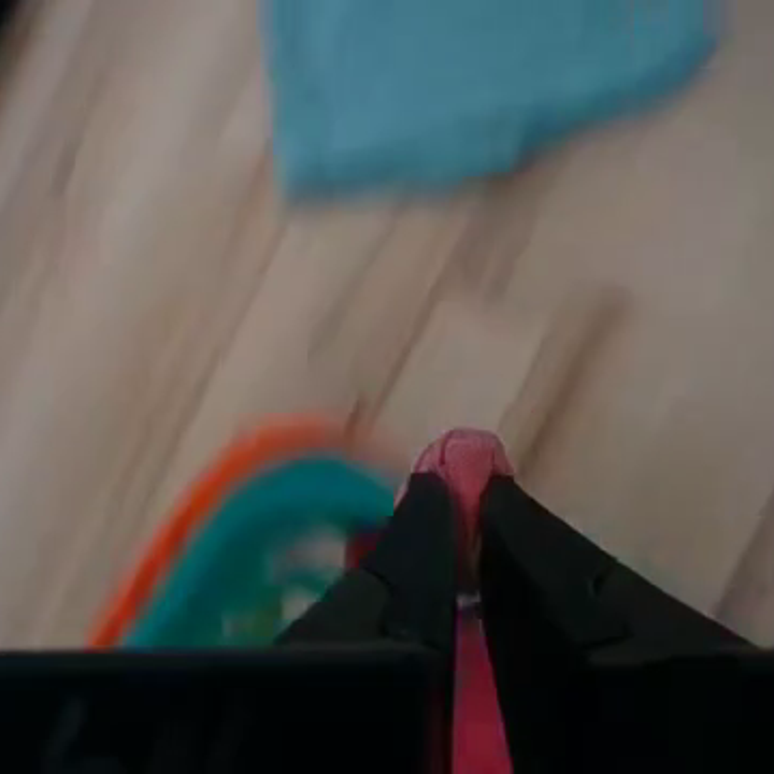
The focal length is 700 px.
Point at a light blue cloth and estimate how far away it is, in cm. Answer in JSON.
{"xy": [428, 87], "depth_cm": 26.3}
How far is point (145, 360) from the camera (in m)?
0.296
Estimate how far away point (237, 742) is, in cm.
3.6
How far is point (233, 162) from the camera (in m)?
0.294
